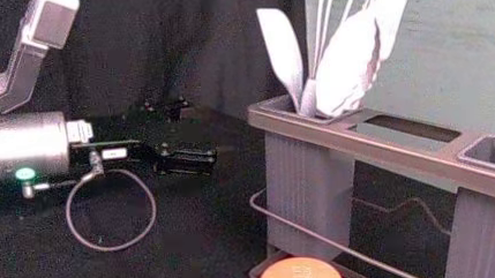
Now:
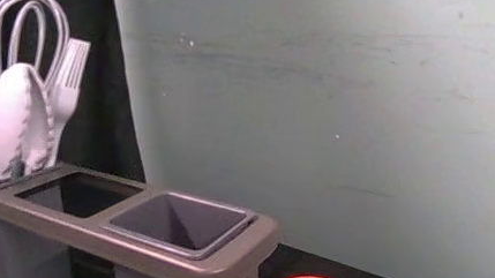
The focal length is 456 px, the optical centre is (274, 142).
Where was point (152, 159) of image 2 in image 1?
hidden
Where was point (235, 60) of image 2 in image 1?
[421, 25]
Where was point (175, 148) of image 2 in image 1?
hidden
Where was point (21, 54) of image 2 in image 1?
[214, 17]
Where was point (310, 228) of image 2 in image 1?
hidden
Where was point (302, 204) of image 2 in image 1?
hidden
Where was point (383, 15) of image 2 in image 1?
out of view
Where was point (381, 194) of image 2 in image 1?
out of view
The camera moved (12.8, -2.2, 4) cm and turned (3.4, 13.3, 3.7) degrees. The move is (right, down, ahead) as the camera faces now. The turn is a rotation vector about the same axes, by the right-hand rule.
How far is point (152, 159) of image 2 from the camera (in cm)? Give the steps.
Same point in image 1: hidden, so can't triangulate
Depth by eye ~ 104.1 cm
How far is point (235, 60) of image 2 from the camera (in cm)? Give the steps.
Same point in image 1: (421, 25)
Lens distortion: small
Corrected for the turn = (421, 25) rotated by (-3.4, -13.3, -3.7) degrees = (303, 53)
Shift in x = 303 - 235 = 68 px
Pixels from centre = 303 - 274 = 29 px
Depth = (focal length * move right - pixels from centre * move ahead) / shift = (456 * 12.8 - 29 * 4) / 68 = (5836.8 - 116) / 68 = 5720.8 / 68 = 84.1 cm
